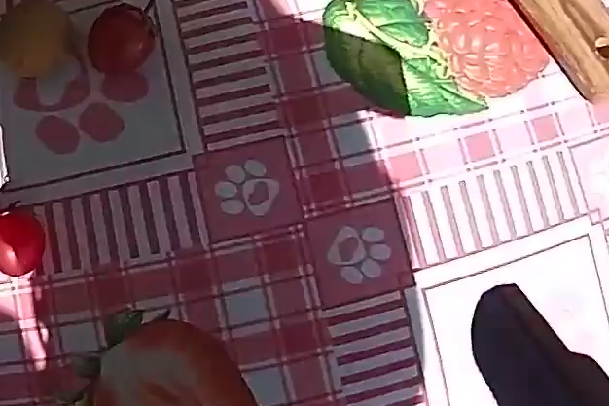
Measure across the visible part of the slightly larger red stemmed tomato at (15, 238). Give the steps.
Real span ≈ 2.1 cm
Edge pixels: (15, 208), (15, 276)
Span in pixels = 276 - 208 = 68 px
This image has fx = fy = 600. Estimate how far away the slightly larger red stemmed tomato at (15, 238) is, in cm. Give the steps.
Depth = focal length × real span / span in pixels = 600 × 2.1 / 68 = 18.5 cm
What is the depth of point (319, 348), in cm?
16.9
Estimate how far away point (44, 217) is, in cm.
18.9
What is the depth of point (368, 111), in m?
0.190
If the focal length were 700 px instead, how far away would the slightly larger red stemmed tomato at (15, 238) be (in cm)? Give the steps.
Depth = focal length × real span / span in pixels = 700 × 2.1 / 68 = 21.6 cm
